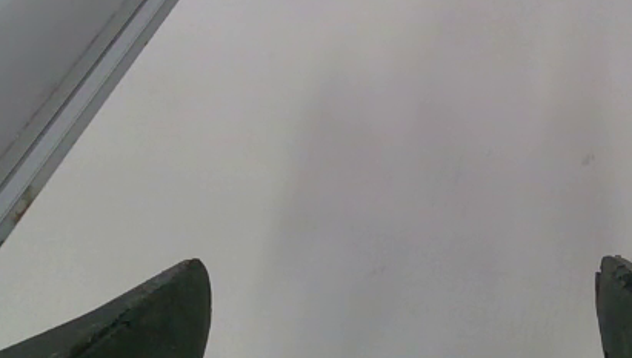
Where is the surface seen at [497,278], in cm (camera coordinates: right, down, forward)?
(7.6, 4.2, 26.7)

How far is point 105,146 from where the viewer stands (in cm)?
32.8

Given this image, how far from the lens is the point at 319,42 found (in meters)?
0.363

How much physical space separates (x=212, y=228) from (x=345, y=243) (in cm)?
5.8

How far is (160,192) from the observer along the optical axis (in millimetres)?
309

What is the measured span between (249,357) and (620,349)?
16.0 cm

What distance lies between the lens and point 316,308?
267 millimetres

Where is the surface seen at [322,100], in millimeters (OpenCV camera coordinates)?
(4, -39, 337)

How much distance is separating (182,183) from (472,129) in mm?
139

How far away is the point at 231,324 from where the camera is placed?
26.5 cm

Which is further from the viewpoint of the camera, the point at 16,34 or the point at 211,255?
the point at 16,34

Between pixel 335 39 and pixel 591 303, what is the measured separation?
194 millimetres

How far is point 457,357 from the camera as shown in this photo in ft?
0.816

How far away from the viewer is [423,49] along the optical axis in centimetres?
35.4

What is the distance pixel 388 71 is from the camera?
34.6 centimetres

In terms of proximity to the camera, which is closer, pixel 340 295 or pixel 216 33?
pixel 340 295

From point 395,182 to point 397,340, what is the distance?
0.078 m

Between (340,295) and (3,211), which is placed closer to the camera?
(340,295)

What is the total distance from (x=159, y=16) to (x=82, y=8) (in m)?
0.045

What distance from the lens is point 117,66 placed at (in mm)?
386

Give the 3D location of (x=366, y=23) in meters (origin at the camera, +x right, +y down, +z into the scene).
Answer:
(0.029, -0.086, 0.369)
